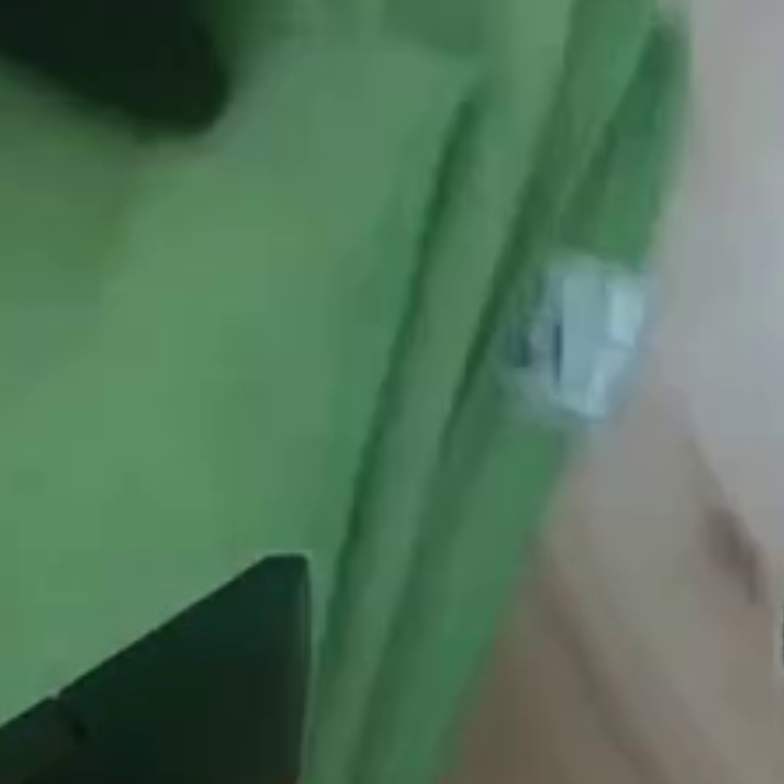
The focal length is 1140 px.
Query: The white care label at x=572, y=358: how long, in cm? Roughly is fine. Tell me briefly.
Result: 2 cm end to end.
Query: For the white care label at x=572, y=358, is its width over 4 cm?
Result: No
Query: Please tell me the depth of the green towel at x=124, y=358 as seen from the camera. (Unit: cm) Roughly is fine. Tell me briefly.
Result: Depth: 17 cm.
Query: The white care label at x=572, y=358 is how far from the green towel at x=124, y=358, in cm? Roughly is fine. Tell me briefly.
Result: That's roughly 7 cm.
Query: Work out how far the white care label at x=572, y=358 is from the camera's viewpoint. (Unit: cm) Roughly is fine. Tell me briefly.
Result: About 16 cm from the camera.
